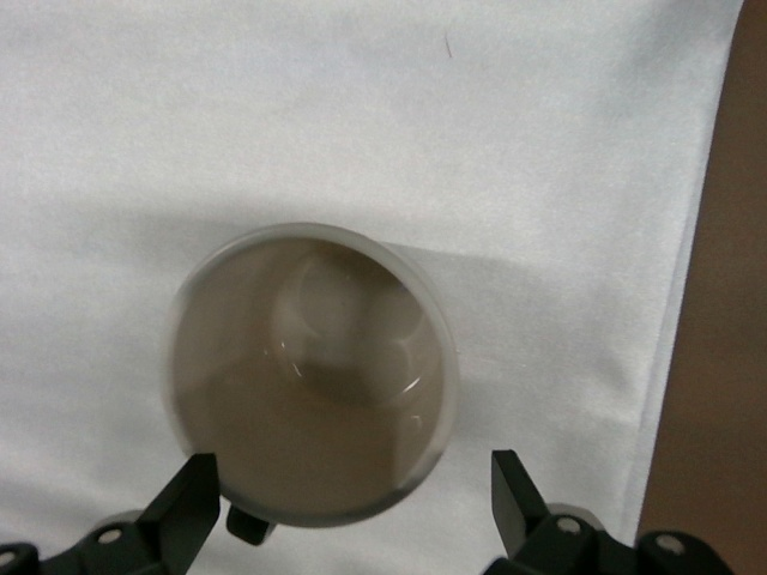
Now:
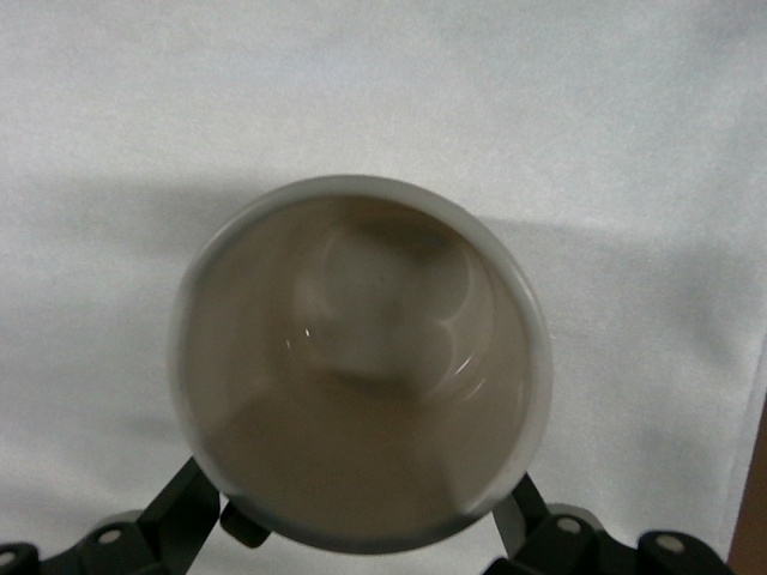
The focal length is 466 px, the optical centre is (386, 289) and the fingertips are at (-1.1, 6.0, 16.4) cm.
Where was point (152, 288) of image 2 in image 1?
[140, 307]
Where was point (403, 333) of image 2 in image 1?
[365, 347]
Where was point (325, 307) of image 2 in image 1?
[298, 323]
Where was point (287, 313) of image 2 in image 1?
[265, 328]
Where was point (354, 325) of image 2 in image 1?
[323, 338]
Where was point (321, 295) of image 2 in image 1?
[296, 314]
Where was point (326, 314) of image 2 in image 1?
[299, 329]
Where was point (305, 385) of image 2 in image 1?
[281, 386]
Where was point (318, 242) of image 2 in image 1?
[293, 270]
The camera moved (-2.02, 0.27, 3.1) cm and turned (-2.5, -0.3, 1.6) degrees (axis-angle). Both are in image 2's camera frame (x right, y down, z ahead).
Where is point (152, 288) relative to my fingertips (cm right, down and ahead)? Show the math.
In image 1: (140, 307)
Lens distortion: small
Without the rotation = (140, 307) rotated by (2.5, 0.3, -1.6) degrees = (144, 293)
Parallax in x = 144 − 152 = -8 px, too small to triangulate
Depth ≈ 20.4 cm
Right of the camera = (x − centre x) × depth / focal length = (152 − 386) × 20.4 / 466 = -10.2 cm
Down from the camera = (y − centre y) × depth / focal length = (288 − 289) × 20.4 / 466 = 0.0 cm
From the fingertips = (right, down, depth) − fingertips = (-10.2, 0.0, 20.4) − (-1.1, 6.0, 16.4) = (-9.1, -6.0, 4.0) cm
Would closing now pinch that exact spot? no
